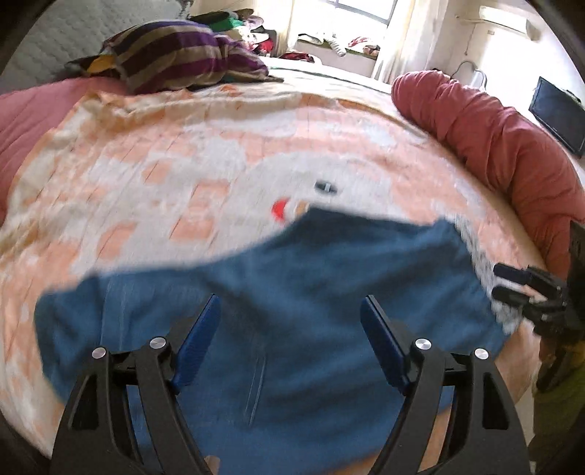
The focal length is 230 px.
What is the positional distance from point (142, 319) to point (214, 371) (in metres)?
0.062

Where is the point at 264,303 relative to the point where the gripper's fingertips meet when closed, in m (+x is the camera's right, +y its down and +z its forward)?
(-0.019, 0.014, 0.037)

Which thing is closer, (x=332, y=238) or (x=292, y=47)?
(x=332, y=238)

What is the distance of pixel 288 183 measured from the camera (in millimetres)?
292

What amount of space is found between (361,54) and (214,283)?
3063mm

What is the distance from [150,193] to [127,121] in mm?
261

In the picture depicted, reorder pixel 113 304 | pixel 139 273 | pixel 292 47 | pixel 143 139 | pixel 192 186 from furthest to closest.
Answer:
pixel 292 47 > pixel 143 139 > pixel 192 186 > pixel 139 273 > pixel 113 304

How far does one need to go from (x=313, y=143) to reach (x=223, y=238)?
0.263 m

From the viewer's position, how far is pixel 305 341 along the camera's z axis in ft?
0.508

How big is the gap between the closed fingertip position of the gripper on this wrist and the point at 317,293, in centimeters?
5.7

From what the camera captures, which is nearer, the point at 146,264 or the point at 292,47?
the point at 146,264

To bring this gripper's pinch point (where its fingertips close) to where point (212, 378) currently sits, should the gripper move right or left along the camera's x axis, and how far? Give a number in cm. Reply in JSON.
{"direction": "left", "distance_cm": 5.2}

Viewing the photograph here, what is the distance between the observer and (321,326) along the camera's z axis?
6.48 inches

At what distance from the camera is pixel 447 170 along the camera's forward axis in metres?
0.454

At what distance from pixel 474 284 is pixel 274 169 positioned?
0.323 meters

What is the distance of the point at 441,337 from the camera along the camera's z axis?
16.0 cm

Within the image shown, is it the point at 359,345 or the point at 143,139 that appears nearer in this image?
the point at 359,345

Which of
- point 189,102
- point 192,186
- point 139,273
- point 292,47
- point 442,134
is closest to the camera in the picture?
point 139,273

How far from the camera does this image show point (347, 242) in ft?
0.713

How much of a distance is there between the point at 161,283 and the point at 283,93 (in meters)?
0.526

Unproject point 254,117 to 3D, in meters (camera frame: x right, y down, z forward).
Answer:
(-0.075, -0.258, 0.417)

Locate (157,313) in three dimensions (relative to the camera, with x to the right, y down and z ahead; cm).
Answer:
(-9.8, 5.4, 13.9)

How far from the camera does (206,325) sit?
90 millimetres

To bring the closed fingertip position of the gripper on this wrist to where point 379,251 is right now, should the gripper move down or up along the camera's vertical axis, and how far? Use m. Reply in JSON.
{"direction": "up", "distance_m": 0.024}

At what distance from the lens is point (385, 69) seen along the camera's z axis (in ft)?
6.426

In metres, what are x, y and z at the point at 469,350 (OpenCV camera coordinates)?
(0.184, 0.113, 0.155)

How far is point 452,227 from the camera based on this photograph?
10.06 inches
